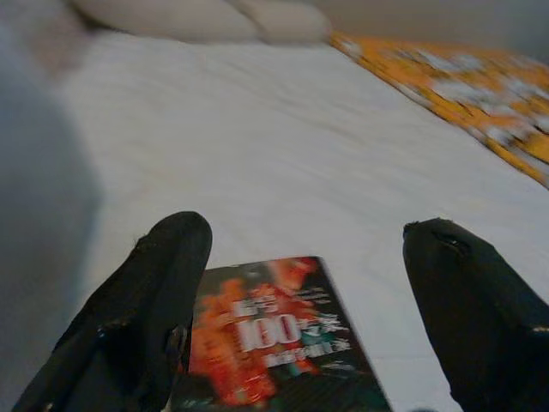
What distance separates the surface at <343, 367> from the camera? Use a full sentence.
The surface at <343, 367> appears at a camera distance of 25 centimeters.
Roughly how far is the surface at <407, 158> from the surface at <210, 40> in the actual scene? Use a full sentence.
As the crow flies, the surface at <407, 158> to the surface at <210, 40> is 66 centimeters.
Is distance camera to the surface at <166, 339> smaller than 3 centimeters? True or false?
False.
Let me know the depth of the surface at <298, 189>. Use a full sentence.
From the lens, the surface at <298, 189> is about 45 centimeters away.
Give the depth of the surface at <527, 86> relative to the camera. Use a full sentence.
The range from the camera to the surface at <527, 86> is 96 centimeters.
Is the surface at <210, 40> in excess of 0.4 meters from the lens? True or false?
True.
